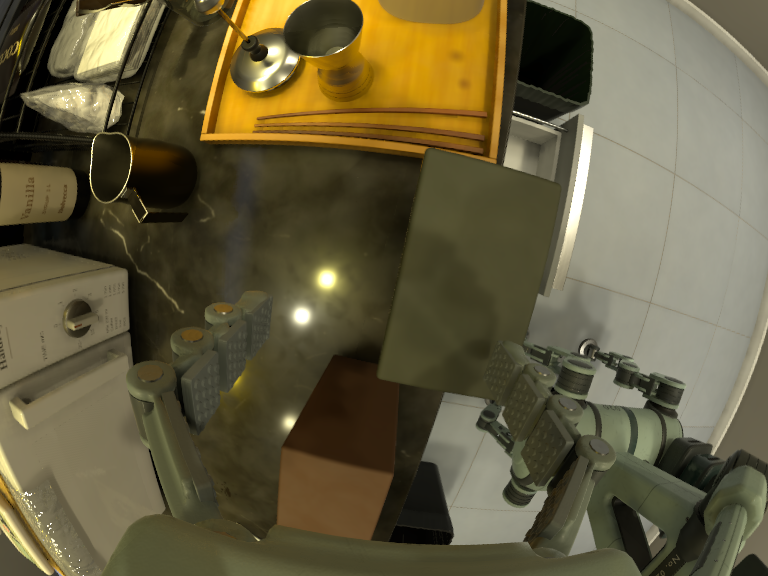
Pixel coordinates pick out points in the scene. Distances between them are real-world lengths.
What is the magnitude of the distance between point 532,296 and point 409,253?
0.068 metres

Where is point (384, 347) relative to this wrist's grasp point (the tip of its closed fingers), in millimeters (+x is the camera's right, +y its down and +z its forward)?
(0, 6, 26)

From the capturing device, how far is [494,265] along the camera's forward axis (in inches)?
6.33

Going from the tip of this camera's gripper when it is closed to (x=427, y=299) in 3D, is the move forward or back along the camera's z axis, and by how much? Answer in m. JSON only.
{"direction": "forward", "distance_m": 0.019}

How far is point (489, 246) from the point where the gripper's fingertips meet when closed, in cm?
7.1

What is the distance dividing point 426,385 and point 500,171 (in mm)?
118

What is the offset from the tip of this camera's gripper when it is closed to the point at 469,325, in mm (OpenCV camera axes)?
(44, -6, 20)

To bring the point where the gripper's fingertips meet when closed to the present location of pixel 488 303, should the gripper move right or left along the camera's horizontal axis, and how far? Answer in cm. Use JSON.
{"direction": "right", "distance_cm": 5.3}

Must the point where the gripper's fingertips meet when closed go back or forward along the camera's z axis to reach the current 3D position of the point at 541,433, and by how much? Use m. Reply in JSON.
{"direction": "back", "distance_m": 0.049}

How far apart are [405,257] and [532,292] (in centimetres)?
6.9

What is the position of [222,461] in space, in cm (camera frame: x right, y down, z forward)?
(-23.6, 25.4, 40.2)

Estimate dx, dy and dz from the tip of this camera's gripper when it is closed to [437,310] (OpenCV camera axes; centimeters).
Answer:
(2.7, -1.4, 1.9)

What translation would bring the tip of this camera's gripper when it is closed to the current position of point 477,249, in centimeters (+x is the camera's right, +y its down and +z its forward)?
(4.6, -4.5, 1.3)

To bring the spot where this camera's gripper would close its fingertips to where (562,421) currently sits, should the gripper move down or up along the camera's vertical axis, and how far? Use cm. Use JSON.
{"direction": "down", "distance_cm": 2.0}

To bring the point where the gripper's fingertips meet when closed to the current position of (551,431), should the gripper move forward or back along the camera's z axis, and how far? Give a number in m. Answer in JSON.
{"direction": "back", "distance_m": 0.054}

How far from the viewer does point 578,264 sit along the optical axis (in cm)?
114.8

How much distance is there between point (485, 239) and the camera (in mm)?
159

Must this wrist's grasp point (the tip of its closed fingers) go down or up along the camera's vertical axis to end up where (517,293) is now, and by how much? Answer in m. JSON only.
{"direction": "up", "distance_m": 0.023}

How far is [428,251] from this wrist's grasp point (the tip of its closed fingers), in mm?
51

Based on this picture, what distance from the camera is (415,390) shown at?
1.176 ft
